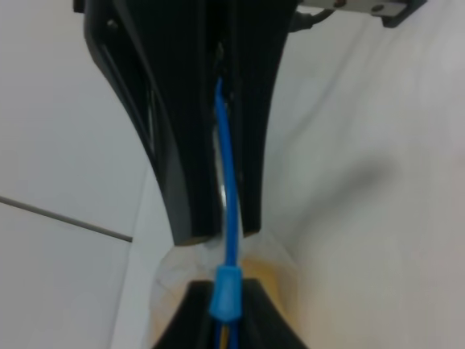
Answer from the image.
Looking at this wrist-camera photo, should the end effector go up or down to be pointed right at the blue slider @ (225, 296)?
up

